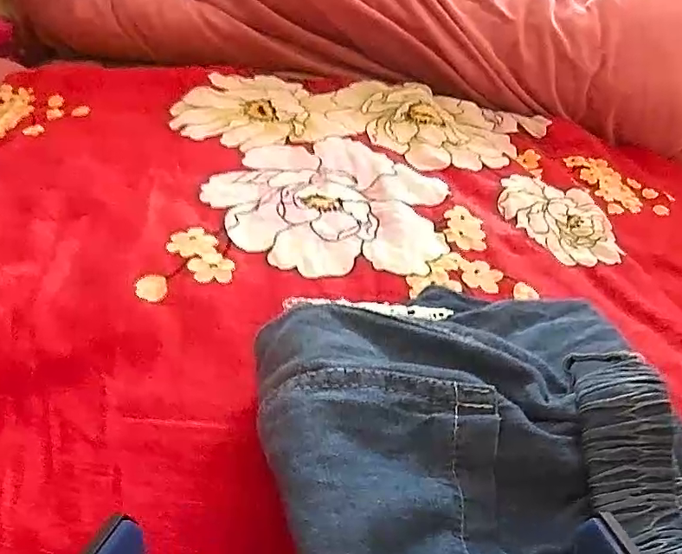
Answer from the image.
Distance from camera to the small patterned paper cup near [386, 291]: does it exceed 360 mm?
I can't answer that: there isn't a small patterned paper cup in the photo.
Please report the distance between the lens and the red floral blanket near [12, 378].
199 mm.
Which is at a greater distance from the camera, the spot at pixel [361, 151] or the spot at pixel [333, 196]?
The spot at pixel [361, 151].
What's the camera's distance to the rolled pink-red duvet near [445, 32]?
503 mm.
What distance is the spot at pixel [214, 294] from the camera at?
256 mm.
